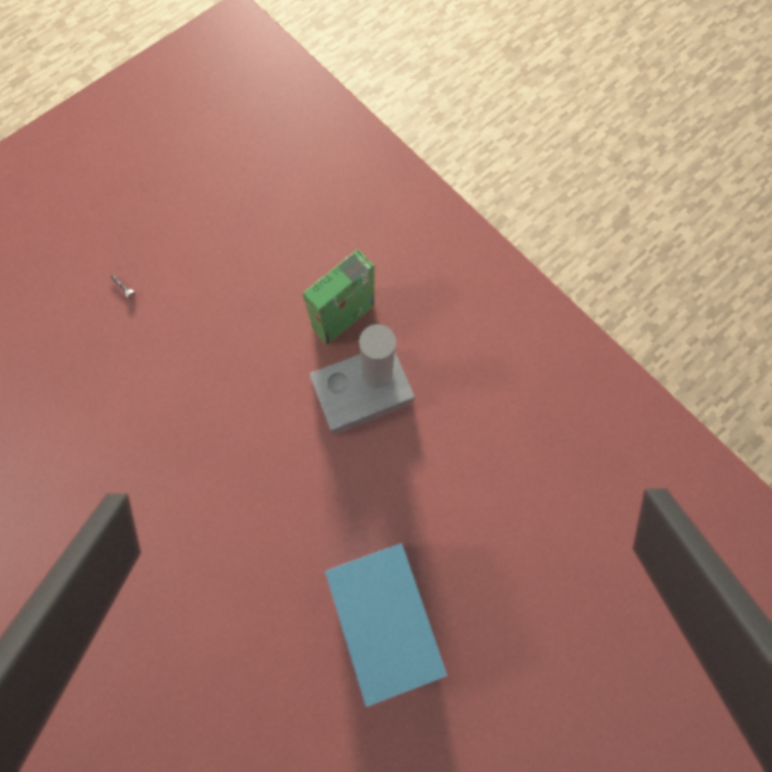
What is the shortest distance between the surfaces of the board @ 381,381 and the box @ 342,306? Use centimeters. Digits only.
2.1
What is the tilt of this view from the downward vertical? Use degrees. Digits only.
16
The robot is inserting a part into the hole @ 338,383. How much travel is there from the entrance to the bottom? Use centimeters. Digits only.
0.5
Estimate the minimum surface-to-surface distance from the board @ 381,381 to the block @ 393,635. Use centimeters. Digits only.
8.4
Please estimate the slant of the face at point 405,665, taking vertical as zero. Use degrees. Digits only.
90
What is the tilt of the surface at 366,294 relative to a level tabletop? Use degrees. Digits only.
90
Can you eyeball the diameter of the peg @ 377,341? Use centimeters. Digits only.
2.1
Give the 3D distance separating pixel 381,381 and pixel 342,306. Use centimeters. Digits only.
5.7
